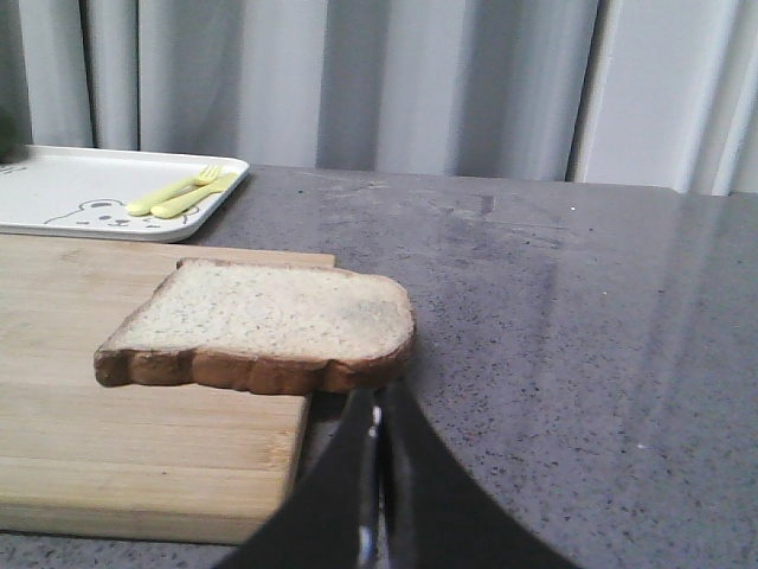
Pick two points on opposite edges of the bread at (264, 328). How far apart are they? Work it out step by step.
Actual span ≈ 13.6 cm
Edge pixels: (125, 321), (412, 336)
Span in the image = √((412 − 125)² + (336 − 321)²) = 287 px
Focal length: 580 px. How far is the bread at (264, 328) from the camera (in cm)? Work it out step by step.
Distance = focal length × actual span / span in the image = 580 × 13.6 / 287 = 27.5 cm
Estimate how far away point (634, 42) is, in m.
0.662
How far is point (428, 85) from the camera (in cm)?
70.3
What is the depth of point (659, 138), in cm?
70.2
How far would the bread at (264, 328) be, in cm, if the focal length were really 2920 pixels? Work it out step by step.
Distance = focal length × actual span / span in the image = 2920 × 13.6 / 287 = 138.4 cm
